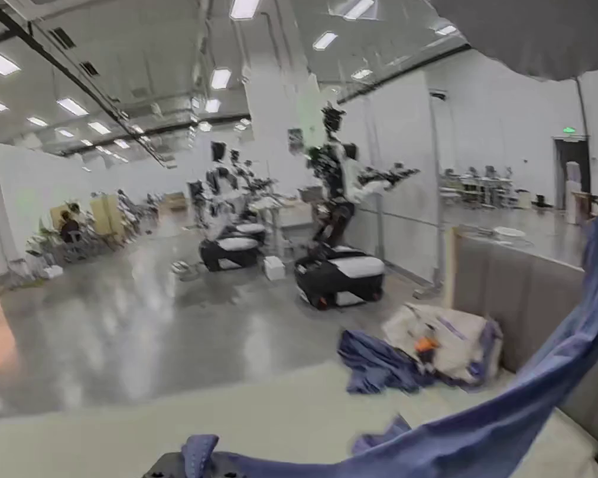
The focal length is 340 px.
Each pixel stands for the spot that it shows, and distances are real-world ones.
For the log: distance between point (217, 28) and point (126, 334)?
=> 614 cm
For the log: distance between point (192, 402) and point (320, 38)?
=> 791 cm
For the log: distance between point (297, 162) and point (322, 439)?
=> 567 cm
